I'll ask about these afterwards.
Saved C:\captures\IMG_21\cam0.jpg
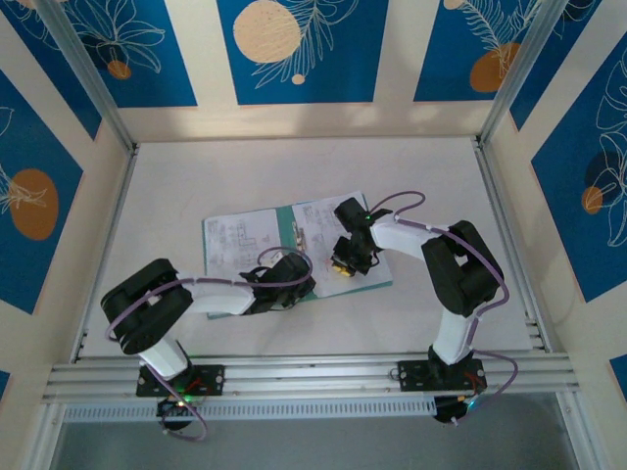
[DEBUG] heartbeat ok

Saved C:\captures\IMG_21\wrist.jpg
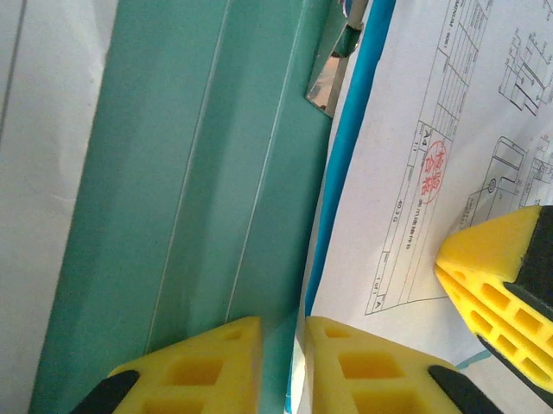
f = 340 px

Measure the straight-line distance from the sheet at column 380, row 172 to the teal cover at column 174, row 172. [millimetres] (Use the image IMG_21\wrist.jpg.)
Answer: The vector from the sheet at column 380, row 172 to the teal cover at column 174, row 172 has a length of 68 millimeters.
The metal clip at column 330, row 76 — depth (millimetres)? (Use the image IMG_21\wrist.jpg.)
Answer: Seen from the camera, the metal clip at column 330, row 76 lies at a depth of 89 millimeters.
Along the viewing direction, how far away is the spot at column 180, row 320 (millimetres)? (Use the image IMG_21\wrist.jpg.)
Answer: By my estimate, the spot at column 180, row 320 is 81 millimeters from the camera.
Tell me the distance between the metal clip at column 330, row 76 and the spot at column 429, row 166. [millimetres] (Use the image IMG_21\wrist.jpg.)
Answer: The Euclidean distance from the metal clip at column 330, row 76 to the spot at column 429, row 166 measures 61 millimeters.
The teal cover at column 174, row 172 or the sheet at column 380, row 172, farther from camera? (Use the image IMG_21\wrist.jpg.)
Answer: Of the teal cover at column 174, row 172 and the sheet at column 380, row 172, the more remote from the camera is the sheet.
